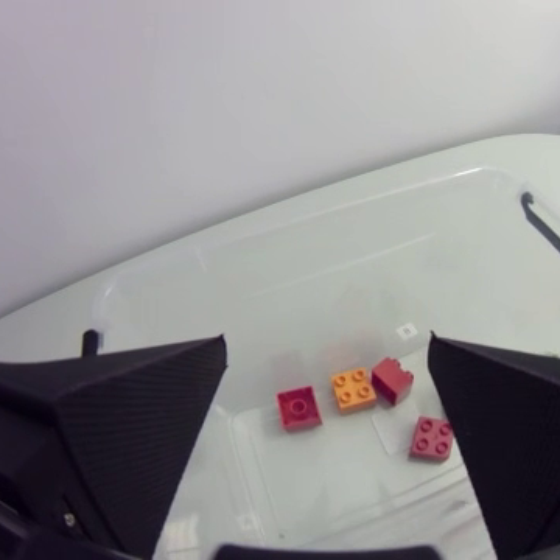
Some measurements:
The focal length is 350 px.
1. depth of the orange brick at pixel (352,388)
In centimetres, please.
Approx. 28.3 centimetres
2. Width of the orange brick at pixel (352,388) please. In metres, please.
Approx. 0.033 metres
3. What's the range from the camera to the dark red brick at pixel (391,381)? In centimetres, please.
Approx. 27.4 centimetres
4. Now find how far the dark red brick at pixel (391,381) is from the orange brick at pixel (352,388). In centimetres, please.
Approx. 3.4 centimetres
